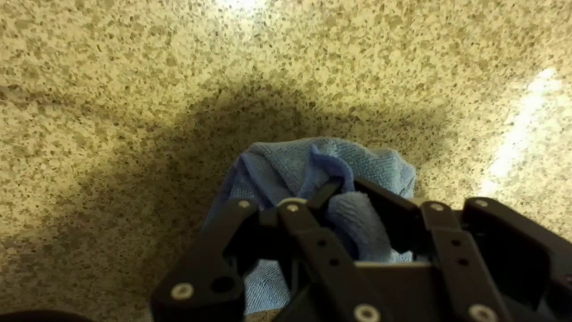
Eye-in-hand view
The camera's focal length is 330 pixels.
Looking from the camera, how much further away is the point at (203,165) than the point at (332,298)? The point at (203,165) sits 0.190 meters further back.
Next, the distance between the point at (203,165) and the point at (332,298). 0.208 meters
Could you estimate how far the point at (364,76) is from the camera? Maybe 0.250 meters.
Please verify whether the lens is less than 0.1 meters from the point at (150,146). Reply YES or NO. NO
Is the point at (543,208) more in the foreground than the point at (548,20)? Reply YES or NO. NO
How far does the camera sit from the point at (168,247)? 0.288 meters, roughly.
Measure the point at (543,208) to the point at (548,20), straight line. About 0.158 meters, straight-line.
